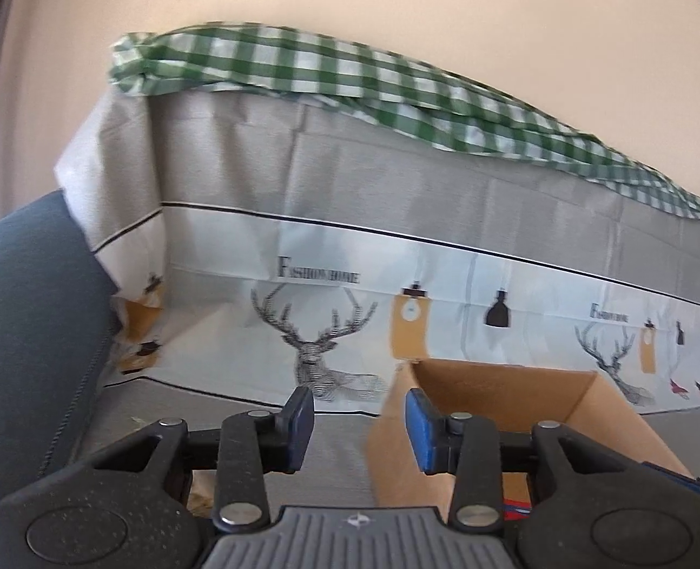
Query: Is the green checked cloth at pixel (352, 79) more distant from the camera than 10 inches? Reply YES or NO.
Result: YES
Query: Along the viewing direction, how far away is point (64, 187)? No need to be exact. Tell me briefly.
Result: Roughly 17 inches.
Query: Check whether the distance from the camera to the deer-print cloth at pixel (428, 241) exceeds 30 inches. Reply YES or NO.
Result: NO
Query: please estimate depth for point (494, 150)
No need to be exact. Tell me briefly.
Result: Maybe 24 inches.
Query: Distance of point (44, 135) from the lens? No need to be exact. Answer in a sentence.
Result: The depth is 24 inches.
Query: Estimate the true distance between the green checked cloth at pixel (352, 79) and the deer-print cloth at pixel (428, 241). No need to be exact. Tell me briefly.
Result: approx 11 inches
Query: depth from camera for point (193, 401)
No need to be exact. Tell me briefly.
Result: Approximately 16 inches.
